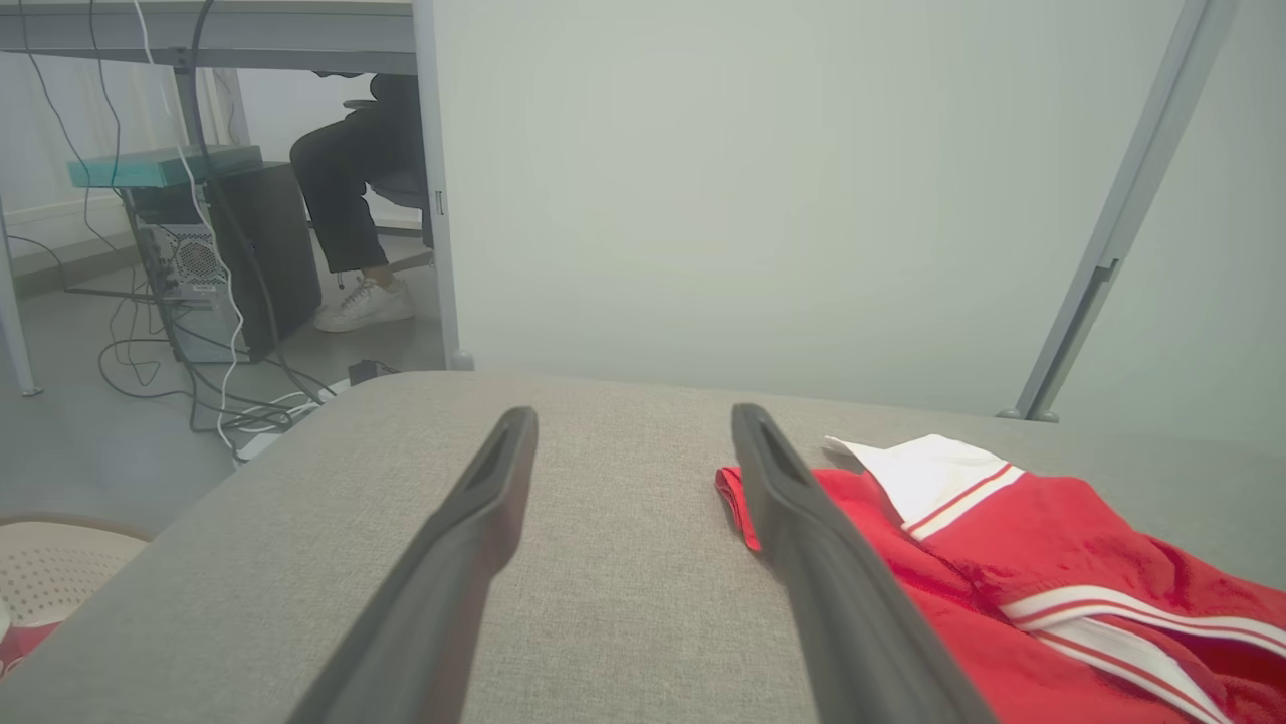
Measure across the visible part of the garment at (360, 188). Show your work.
Real size ~ 45.2 cm
Edges: (353, 111), (368, 266)
Apparent size = sqrt((368 - 353)**2 + (266 - 111)**2) = 156 px
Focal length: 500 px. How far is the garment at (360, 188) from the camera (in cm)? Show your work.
Depth = focal length * real size / apparent size = 500 * 45.2 / 156 = 144.9 cm
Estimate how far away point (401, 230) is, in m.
2.31
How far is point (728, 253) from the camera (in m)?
0.76
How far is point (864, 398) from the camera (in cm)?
84.9
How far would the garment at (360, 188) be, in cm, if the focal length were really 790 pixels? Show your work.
Depth = focal length * real size / apparent size = 790 * 45.2 / 156 = 228.9 cm
